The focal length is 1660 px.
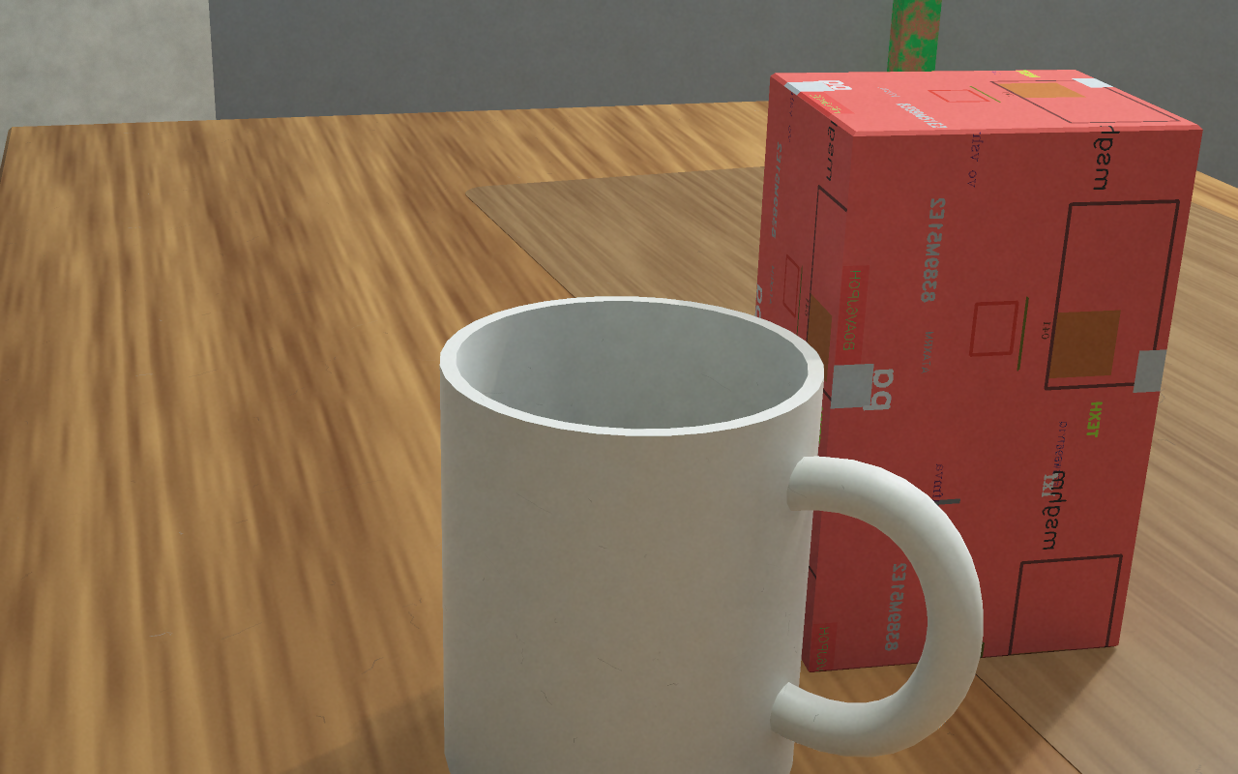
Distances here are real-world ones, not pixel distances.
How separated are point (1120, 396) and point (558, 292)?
0.285 m

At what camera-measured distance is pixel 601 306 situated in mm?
343

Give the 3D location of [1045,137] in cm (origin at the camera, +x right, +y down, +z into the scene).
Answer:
(8.5, -5.0, 33.2)

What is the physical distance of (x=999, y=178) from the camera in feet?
1.094

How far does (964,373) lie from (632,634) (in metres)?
0.101

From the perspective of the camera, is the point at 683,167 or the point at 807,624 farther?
the point at 683,167

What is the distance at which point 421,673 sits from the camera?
14.41 inches

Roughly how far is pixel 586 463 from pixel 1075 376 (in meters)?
0.127

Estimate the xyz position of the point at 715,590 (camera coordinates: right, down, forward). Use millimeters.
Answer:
(17, 36, 294)

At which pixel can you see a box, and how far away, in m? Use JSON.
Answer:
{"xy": [978, 334], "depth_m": 0.346}

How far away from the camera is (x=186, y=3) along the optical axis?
227.8cm

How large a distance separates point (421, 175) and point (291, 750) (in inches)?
17.78

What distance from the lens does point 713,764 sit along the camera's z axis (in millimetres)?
309

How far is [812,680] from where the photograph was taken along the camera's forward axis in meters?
0.368

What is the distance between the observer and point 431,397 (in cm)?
51.3

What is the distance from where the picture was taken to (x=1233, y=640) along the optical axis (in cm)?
38.9

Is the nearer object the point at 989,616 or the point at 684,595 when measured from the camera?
the point at 684,595

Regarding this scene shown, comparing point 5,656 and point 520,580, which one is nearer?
point 520,580
